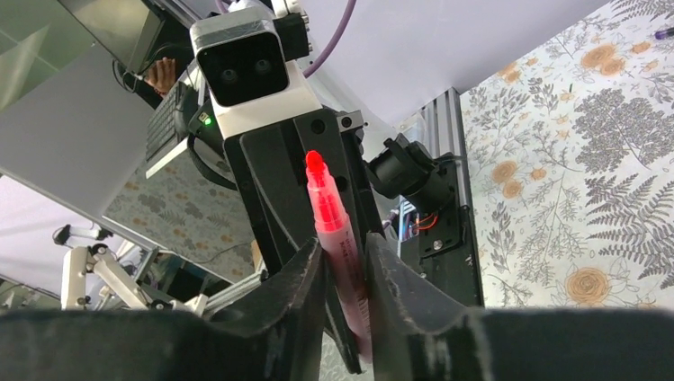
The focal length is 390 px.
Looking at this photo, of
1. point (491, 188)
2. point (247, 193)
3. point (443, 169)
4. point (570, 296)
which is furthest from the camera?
point (443, 169)

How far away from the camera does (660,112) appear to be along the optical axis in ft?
1.42

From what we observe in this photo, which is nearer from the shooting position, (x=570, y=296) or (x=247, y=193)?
(x=247, y=193)

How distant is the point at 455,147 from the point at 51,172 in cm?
211.8

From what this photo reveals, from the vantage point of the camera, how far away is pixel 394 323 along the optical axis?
0.210 feet

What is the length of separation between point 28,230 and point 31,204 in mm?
197

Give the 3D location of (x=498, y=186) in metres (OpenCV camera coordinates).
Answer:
(0.232, -0.006, 0.553)

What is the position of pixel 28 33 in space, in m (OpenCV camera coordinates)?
(-2.143, -1.091, 2.742)

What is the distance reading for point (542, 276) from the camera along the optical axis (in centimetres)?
42.6

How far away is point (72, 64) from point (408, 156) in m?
2.55

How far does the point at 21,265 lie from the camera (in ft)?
9.29

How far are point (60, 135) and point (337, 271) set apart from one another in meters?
2.48

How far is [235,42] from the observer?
0.19 metres

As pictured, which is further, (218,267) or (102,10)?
(218,267)

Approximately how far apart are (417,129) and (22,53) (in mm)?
3321

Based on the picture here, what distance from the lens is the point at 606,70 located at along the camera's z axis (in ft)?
1.73

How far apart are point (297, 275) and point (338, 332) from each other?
0.223ft

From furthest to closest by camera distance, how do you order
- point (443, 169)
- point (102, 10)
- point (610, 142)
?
point (102, 10)
point (443, 169)
point (610, 142)

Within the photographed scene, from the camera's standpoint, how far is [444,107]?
0.79 metres

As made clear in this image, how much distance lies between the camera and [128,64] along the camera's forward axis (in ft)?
2.77

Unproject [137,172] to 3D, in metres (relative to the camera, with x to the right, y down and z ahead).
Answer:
(-1.163, -0.107, 2.294)

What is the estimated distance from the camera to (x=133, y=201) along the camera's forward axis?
2.20 metres
